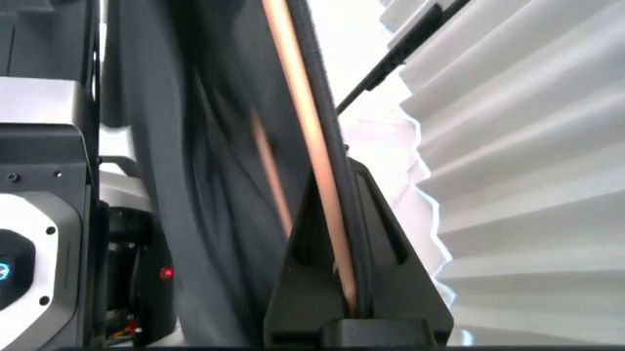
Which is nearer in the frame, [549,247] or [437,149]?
[549,247]

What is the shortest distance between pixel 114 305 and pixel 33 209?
1.843 ft

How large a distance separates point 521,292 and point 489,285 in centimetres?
10.4

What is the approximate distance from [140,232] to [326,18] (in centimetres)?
128.4

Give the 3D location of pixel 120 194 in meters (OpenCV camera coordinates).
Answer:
(-0.454, 0.044, 0.757)

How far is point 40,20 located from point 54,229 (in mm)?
225

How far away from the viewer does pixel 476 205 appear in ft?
4.080

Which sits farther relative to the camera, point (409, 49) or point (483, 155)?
point (483, 155)

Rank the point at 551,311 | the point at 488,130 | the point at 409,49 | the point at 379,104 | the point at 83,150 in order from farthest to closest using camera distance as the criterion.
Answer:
the point at 379,104 → the point at 488,130 → the point at 551,311 → the point at 409,49 → the point at 83,150

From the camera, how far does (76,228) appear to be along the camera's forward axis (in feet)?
0.996

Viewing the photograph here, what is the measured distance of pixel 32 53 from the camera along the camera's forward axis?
323 mm

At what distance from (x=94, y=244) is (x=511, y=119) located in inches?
49.74

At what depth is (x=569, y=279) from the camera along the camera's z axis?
36.52 inches

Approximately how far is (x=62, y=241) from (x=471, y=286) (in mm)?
1291

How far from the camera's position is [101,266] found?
353 millimetres

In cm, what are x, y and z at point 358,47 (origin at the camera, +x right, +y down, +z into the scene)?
(24.3, -63.9, 156.2)

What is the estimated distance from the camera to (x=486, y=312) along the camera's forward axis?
45.18 inches

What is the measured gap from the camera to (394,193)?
1380mm

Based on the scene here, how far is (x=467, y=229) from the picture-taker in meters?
1.247

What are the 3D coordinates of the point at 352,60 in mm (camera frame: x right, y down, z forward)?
(203, -554, 1516)

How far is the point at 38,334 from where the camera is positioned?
27.1 centimetres

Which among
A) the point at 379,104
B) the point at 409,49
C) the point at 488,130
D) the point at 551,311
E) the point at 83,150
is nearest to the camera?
the point at 83,150

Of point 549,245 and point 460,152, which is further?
point 460,152
